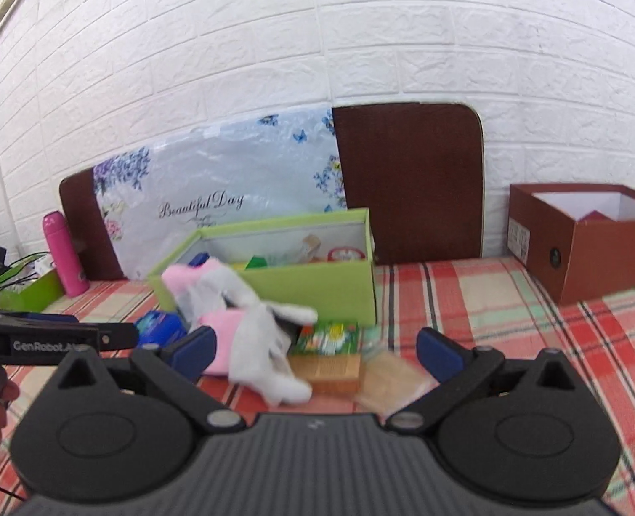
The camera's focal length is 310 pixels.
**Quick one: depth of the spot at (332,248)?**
46.8 centimeters

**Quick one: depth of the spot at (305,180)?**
44.3 centimeters

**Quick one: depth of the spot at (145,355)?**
7.9 centimeters

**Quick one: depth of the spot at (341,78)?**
39.5 centimeters

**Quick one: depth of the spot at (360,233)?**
45.2 centimeters

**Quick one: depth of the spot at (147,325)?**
31.0 centimeters

